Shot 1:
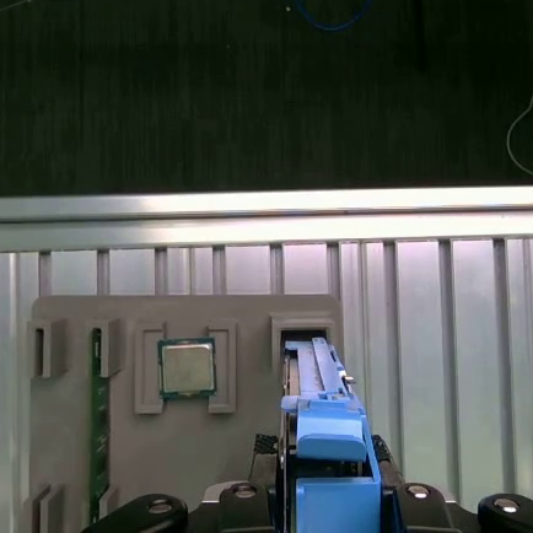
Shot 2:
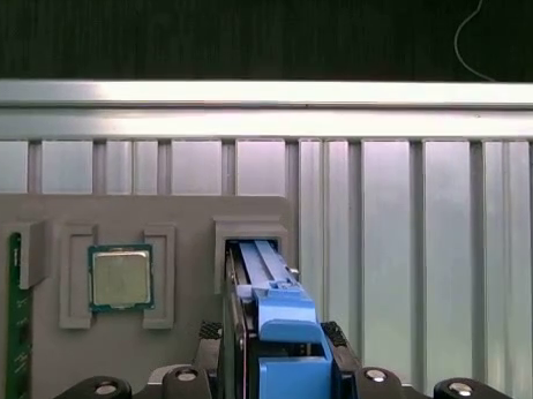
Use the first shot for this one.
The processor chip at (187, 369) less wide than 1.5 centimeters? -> no
